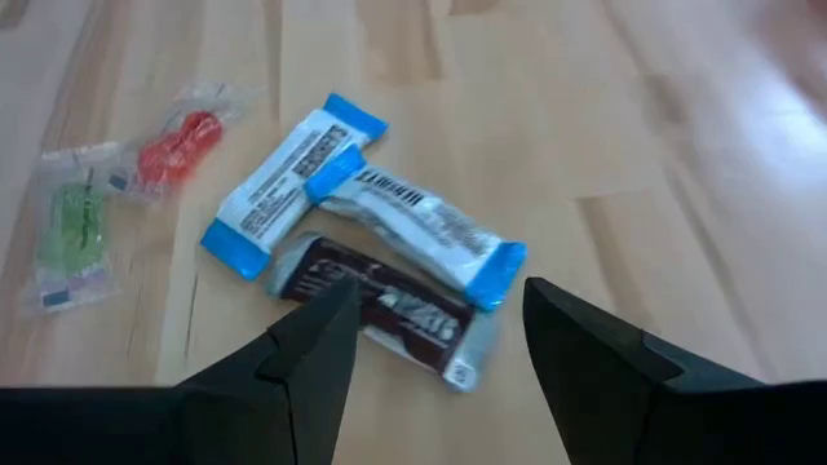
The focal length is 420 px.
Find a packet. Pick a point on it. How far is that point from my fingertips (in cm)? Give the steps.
Where the fingertips would meet: at (452, 301), depth ≈ 10.9 cm
Packet: at (265, 206), depth ≈ 17.8 cm
Ahead = object depth − fingertip depth = 17.8 − 10.9 = 6.9 cm
Right of the fingertips ≈ -7.2 cm
Down from the fingertips ≈ -2.8 cm
Distance = √(ahead² + right² + down²) = √(6.9² + (-7.2)² + (-2.8)²) = 10.4 cm
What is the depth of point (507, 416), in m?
0.146
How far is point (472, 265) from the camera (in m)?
0.158
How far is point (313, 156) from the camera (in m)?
0.188
